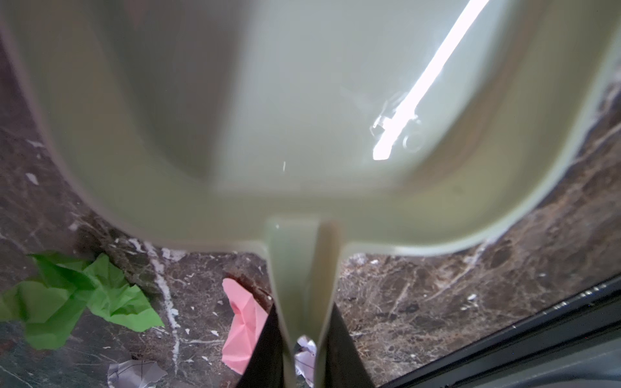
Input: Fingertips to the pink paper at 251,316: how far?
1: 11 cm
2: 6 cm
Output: 2: 6 cm
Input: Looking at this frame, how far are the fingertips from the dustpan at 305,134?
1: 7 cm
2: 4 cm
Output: 1: 7 cm
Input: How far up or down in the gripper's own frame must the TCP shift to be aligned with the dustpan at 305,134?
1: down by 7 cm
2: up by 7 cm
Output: 2: up by 7 cm
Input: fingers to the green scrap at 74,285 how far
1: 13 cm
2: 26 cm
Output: 1: 13 cm
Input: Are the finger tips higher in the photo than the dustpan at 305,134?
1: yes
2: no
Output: 2: no
